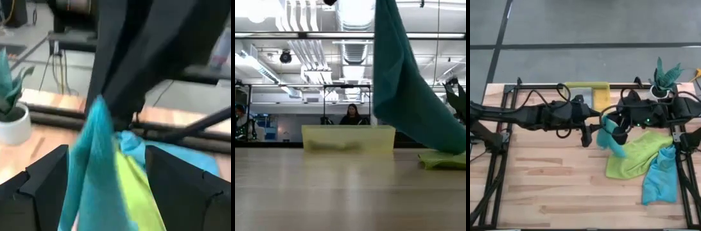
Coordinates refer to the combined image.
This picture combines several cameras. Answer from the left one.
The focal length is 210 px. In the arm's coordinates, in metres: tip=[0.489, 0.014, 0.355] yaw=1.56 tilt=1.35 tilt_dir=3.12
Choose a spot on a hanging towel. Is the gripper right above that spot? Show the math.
Hanging towel: pixel (90, 161)
Where the gripper would land: (107, 153)
Error right in the picture ≈ -0.009 m
Error up in the picture ≈ 0.000 m
Picture right, in the arm's axes = (cos(yaw), sin(yaw)) = (cos(1.56), sin(1.56)) = (0.011, 1.000)
Picture up, in the arm's axes = (-sin(yaw), cos(yaw)) = (-1.000, 0.011)
Move = error right × picture right + error up × picture up = -0.009 × (0.011, 1.000) + 0.000 × (-1.000, 0.011) = (0.000, -0.009) m
Goal = tip + move = (0.489, 0.014) + (0.000, -0.009) = (0.489, 0.005) m
Length of the move = √(0.000² + (-0.009)²) = 0.009 m
Lined up (within 0.02 m)? 0.009 < 0.02, so yes
